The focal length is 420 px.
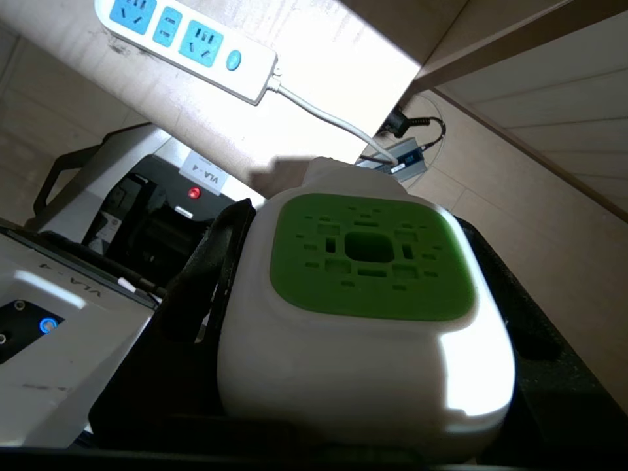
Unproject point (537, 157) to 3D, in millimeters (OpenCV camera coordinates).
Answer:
(635, -221, 1200)

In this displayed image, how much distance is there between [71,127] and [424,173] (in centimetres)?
99.5

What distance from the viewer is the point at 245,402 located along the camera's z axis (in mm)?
69

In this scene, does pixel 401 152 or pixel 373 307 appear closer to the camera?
pixel 373 307

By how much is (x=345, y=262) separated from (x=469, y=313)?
0.079 ft

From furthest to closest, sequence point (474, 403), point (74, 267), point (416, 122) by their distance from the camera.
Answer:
point (416, 122), point (74, 267), point (474, 403)

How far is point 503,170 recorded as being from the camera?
4.108ft

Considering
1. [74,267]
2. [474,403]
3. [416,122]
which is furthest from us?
[416,122]

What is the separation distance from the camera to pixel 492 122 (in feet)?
3.68

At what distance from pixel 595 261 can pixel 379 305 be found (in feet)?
5.04

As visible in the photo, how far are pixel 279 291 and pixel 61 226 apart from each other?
3.430 ft

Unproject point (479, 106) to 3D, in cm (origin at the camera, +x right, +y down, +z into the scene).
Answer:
(42.4, -33.0, 108.1)

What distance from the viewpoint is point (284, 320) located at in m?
0.07

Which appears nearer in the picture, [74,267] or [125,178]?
[74,267]

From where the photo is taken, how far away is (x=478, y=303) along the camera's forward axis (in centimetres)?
7.7

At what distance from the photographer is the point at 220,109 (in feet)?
1.42

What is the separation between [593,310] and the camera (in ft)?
4.49

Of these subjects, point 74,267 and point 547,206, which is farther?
point 547,206

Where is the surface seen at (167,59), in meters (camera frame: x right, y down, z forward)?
(-0.142, -0.169, 0.403)

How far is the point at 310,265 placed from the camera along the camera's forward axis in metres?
0.08

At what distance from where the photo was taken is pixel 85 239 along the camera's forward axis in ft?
3.18

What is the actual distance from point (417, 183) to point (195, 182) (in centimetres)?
64.8

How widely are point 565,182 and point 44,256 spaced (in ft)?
4.41
